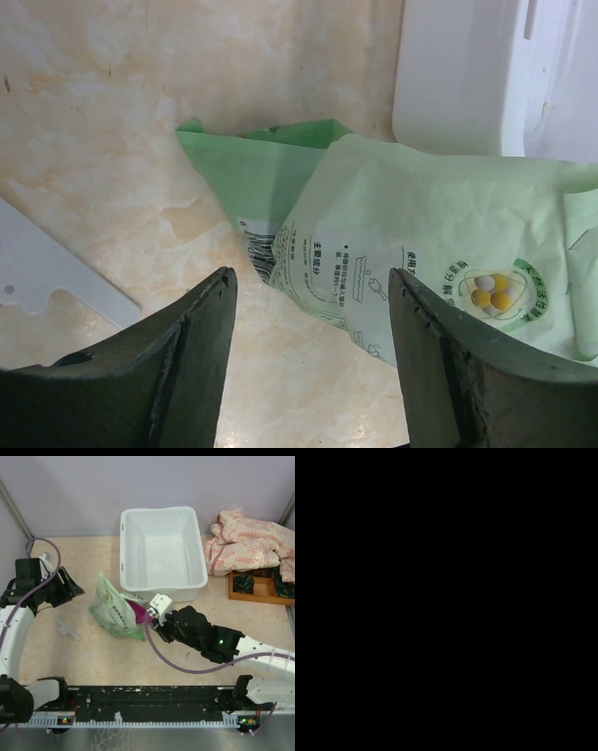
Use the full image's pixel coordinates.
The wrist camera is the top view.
Question: Estimate the distance between the camera and point (363, 222).
(a) 0.209 m
(b) 0.416 m
Answer: a

Question: Taking depth into account, what's the distance between the bag near (439, 255) and point (456, 240) (m)?
Answer: 0.011 m

Question: Distance, point (363, 222) to point (241, 429)?
(a) 0.390 m
(b) 0.255 m
Answer: b

Question: What distance separates the bag near (439, 255) from the camera?
(a) 0.022 m
(b) 0.045 m
(c) 0.093 m
(d) 0.192 m
Answer: d

Question: Point (299, 19) or point (461, 331), which one's closer?
(a) point (299, 19)
(b) point (461, 331)
Answer: b

Question: How far away from the viewer does point (456, 240) sit?
(a) 0.113 m
(b) 0.042 m
(c) 0.186 m
(d) 0.069 m
Answer: c

